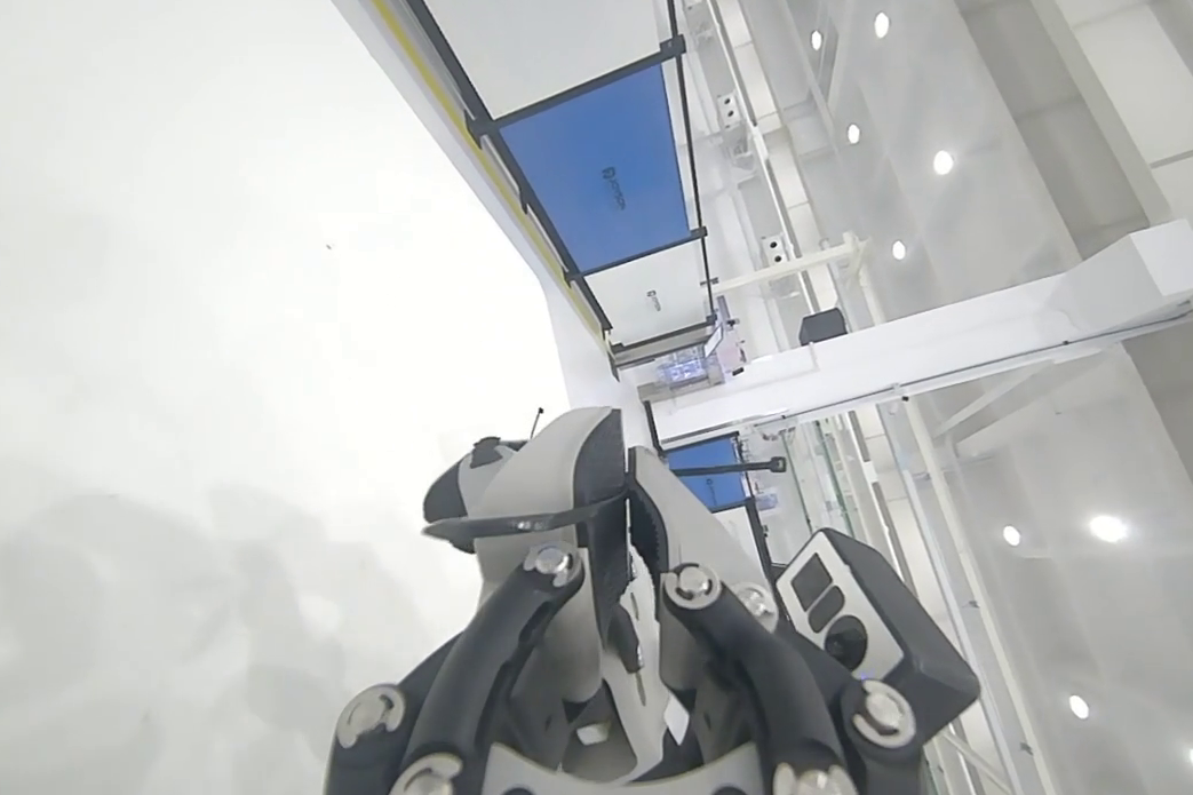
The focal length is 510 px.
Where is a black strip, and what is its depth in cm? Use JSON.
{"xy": [670, 47], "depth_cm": 173.9}
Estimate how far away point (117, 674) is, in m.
0.147
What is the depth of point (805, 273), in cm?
465.2
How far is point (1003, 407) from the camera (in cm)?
379.4
